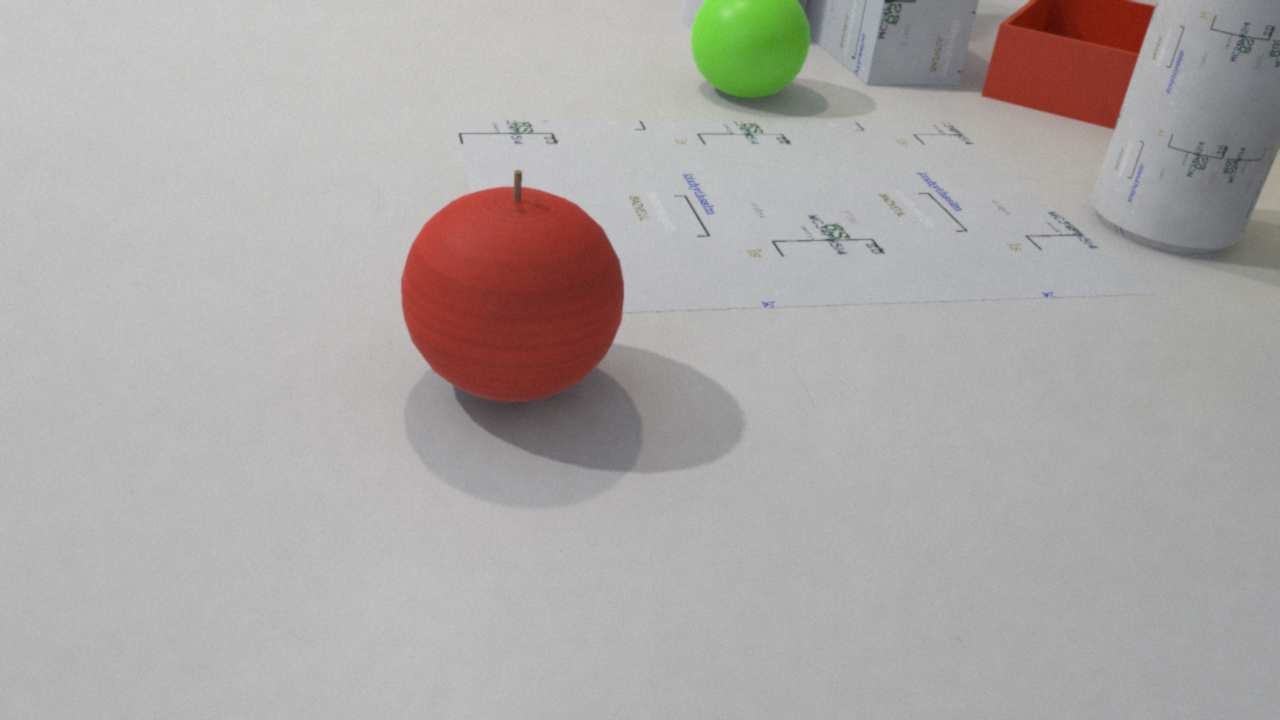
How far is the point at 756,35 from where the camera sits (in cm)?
64.1

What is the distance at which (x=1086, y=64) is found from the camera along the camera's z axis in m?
0.690

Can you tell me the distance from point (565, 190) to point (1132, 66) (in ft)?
1.217

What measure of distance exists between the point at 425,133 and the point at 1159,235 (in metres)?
0.372

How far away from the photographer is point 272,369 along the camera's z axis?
0.395 metres

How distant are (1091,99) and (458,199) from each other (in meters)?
0.481

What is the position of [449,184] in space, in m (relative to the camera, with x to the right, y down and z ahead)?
(-0.092, -0.084, 0.540)

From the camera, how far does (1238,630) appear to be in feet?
1.076

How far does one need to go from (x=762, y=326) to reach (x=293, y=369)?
18.1 centimetres

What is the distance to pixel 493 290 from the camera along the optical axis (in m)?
0.348

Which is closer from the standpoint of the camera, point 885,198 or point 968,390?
point 968,390

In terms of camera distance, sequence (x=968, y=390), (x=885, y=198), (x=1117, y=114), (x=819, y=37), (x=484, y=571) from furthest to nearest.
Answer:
(x=819, y=37) → (x=1117, y=114) → (x=885, y=198) → (x=968, y=390) → (x=484, y=571)

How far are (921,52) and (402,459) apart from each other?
0.502m

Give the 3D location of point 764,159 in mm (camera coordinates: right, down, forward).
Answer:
(67, -108, 603)

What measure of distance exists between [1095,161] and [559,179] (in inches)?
12.49

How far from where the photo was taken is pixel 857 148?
629mm

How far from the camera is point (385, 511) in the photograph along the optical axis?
13.30 inches

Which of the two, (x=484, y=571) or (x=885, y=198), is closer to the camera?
(x=484, y=571)

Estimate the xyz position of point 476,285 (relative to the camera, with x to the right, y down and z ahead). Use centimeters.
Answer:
(-5.1, -2.3, 34.9)

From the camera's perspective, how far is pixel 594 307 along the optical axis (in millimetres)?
362

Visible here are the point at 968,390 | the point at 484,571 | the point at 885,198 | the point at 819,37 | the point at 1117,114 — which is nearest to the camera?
the point at 484,571

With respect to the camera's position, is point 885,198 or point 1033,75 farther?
point 1033,75

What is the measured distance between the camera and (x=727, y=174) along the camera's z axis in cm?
58.1
